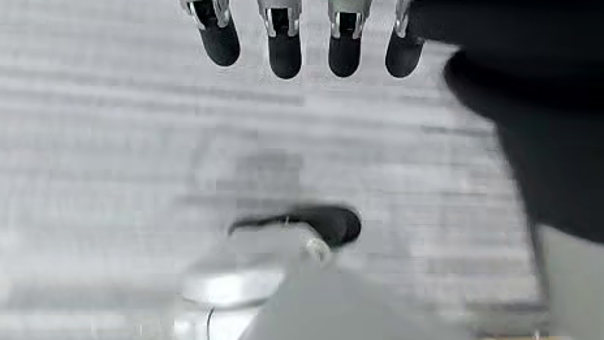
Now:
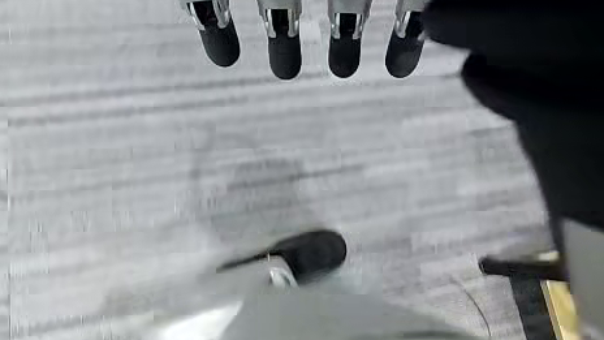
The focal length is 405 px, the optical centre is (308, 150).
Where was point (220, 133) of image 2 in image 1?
[174, 141]
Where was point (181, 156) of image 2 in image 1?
[127, 157]
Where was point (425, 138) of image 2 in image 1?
[386, 188]
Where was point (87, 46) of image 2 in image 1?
[59, 25]
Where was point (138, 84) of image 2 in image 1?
[101, 74]
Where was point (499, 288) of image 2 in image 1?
out of view
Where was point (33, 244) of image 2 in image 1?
out of view
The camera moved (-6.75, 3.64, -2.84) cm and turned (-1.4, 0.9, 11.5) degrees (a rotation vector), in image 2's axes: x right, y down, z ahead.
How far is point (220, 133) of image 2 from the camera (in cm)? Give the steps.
Match in image 1: (174, 141)
Lens distortion: small
Without the rotation = (174, 141) rotated by (1.4, -0.9, -11.5) degrees = (167, 159)
Disparity in x = 167 - 220 = -53 px
Pixels from centre = 167 - 308 = -141 px
Depth = (focal length · move right - pixels from centre · move ahead) / disparity = (405 · (-6.75) - (-141) · (-2.84)) / (-53) = (-2733.75 - 400.44) / (-53) = -3134.19 / (-53) = 59.1 cm
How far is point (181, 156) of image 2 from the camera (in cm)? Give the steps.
Match in image 1: (127, 157)
Lens distortion: small
Without the rotation = (127, 157) rotated by (1.4, -0.9, -11.5) degrees = (124, 184)
Disparity in x = 124 - 181 = -57 px
Pixels from centre = 124 - 308 = -184 px
Depth = (focal length · move right - pixels from centre · move ahead) / disparity = (405 · (-6.75) - (-184) · (-2.84)) / (-57) = (-2733.75 - 522.56) / (-57) = -3256.31 / (-57) = 57.1 cm
